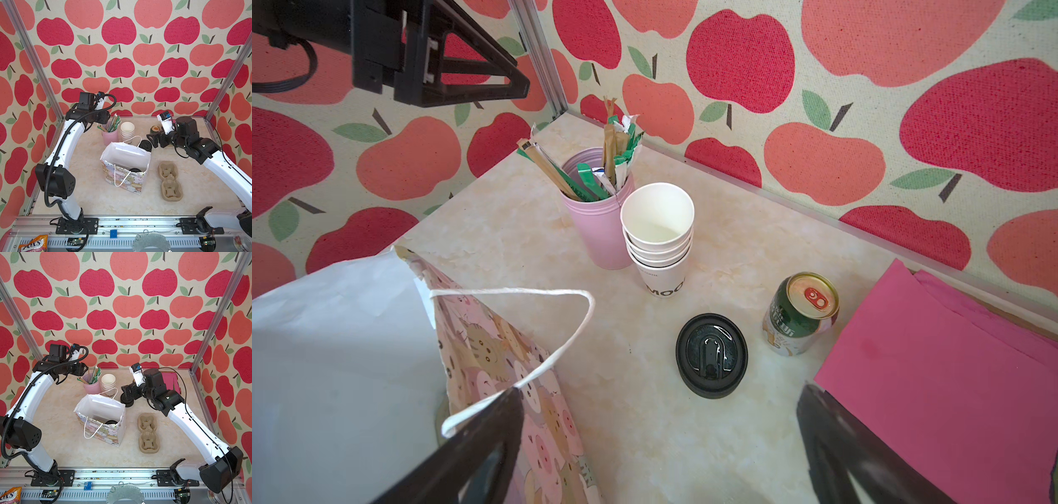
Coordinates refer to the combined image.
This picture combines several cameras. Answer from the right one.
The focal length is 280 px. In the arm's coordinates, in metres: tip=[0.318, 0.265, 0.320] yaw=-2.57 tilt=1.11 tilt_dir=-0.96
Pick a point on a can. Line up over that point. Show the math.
Can: at (801, 315)
Going straight down, the gripper lands at: (677, 448)
Offset right in the image ≈ 0.141 m
Offset up in the image ≈ 0.104 m
Image right, in the arm's axes = (cos(yaw), sin(yaw)) = (cos(-2.57), sin(-2.57)) = (-0.841, -0.541)
Image up, in the arm's axes = (-sin(yaw), cos(yaw)) = (0.541, -0.841)
Move = offset right × image right + offset up × image up = 0.141 × (-0.841, -0.541) + 0.104 × (0.541, -0.841) = (-0.062, -0.164) m
Goal = tip + move = (0.318, 0.265) + (-0.062, -0.164) = (0.256, 0.101) m
Distance to move = √((-0.062)² + (-0.164)²) = 0.175 m
Already lined up (within 0.02 m)? 0.175 ≥ 0.02, so no
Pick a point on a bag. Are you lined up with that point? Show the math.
Bag: at (495, 348)
Going straight down, the gripper lands at: (677, 448)
Offset right in the image ≈ -0.151 m
Offset up in the image ≈ 0.063 m
Image right, in the arm's axes = (cos(yaw), sin(yaw)) = (cos(-2.57), sin(-2.57)) = (-0.841, -0.541)
Image up, in the arm's axes = (-sin(yaw), cos(yaw)) = (0.541, -0.841)
Move = offset right × image right + offset up × image up = -0.151 × (-0.841, -0.541) + 0.063 × (0.541, -0.841) = (0.161, 0.029) m
Goal = tip + move = (0.318, 0.265) + (0.161, 0.029) = (0.479, 0.294) m
Distance to move = √(0.161² + 0.029²) = 0.164 m
Lined up (within 0.02 m)? 0.164 ≥ 0.02, so no
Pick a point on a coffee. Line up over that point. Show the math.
Coffee: at (710, 354)
Going straight down, the gripper lands at: (677, 448)
Offset right in the image ≈ 0.046 m
Offset up in the image ≈ 0.083 m
Image right, in the arm's axes = (cos(yaw), sin(yaw)) = (cos(-2.57), sin(-2.57)) = (-0.841, -0.541)
Image up, in the arm's axes = (-sin(yaw), cos(yaw)) = (0.541, -0.841)
Move = offset right × image right + offset up × image up = 0.046 × (-0.841, -0.541) + 0.083 × (0.541, -0.841) = (0.006, -0.095) m
Goal = tip + move = (0.318, 0.265) + (0.006, -0.095) = (0.324, 0.170) m
Distance to move = √(0.006² + (-0.095)²) = 0.095 m
Already lined up (within 0.02 m)? 0.095 ≥ 0.02, so no
